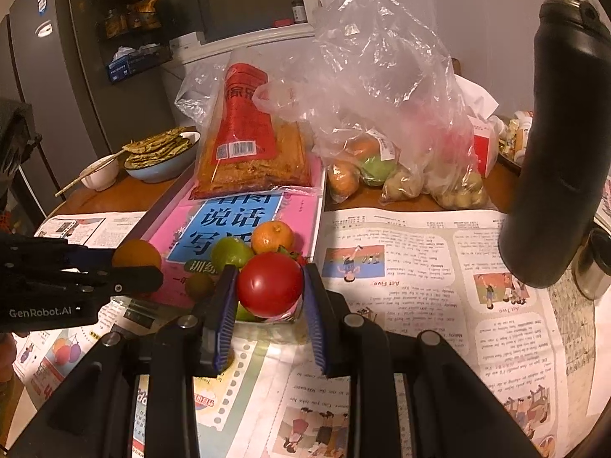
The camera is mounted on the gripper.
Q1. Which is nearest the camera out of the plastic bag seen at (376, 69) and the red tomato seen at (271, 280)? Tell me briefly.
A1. The red tomato sits closer.

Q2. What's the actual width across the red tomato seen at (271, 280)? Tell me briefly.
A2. I'd put it at 2.8 centimeters.

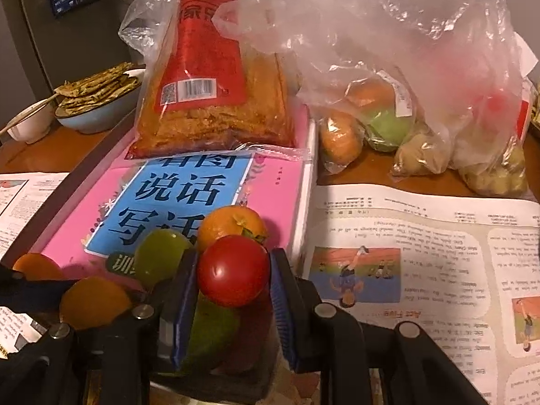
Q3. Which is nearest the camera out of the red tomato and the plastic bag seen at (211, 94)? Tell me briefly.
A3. The red tomato sits closer.

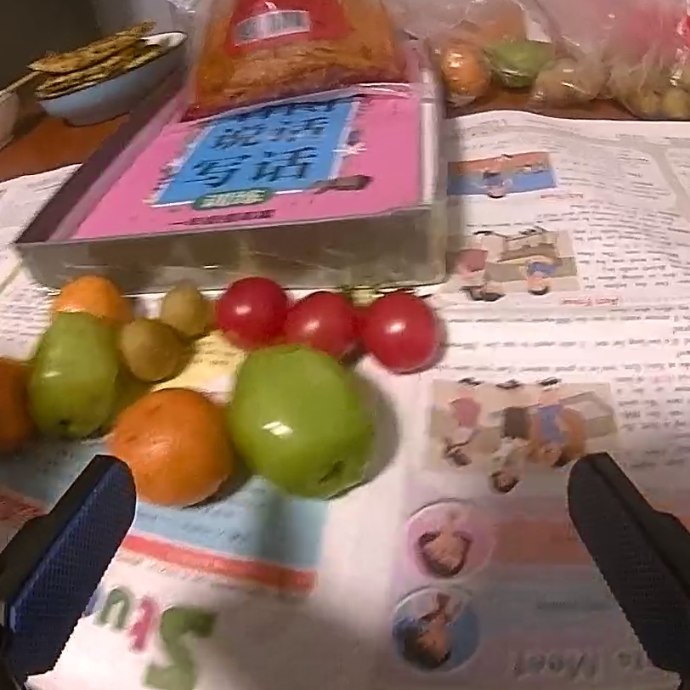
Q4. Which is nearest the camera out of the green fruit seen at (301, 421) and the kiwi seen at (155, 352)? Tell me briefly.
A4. The green fruit sits closer.

